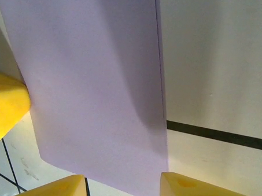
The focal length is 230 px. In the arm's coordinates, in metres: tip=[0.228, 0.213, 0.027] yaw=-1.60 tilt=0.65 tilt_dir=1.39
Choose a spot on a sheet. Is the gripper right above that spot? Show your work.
Sheet: at (88, 64)
Spot straight below the gripper: (144, 163)
Gap right in the image ≈ -0.029 m
Gap up in the image ≈ 0.043 m
Image right, in the arm's axes = (cos(yaw), sin(yaw)) = (cos(-1.60), sin(-1.60)) = (-0.029, -1.000)
Image up, in the arm's axes = (-sin(yaw), cos(yaw)) = (1.000, -0.029)
Move = gap right × image right + gap up × image up = -0.029 × (-0.029, -1.000) + 0.043 × (1.000, -0.029) = (0.044, 0.028) m
New position = tip + move = (0.228, 0.213) + (0.044, 0.028) = (0.272, 0.241) m
Distance to move = √(0.044² + 0.028²) = 0.052 m
Lined up (within 0.02 m)? 0.052 ≥ 0.02, so no
